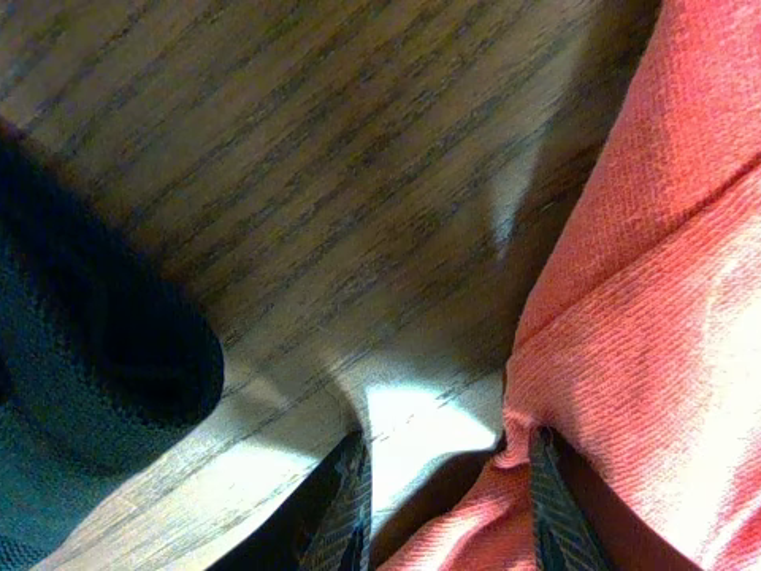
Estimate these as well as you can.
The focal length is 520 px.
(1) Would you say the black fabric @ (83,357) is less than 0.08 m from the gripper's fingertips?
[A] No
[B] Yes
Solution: [B] Yes
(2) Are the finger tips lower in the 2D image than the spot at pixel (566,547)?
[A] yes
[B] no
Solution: [B] no
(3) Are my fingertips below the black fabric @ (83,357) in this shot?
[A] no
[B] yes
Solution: [B] yes
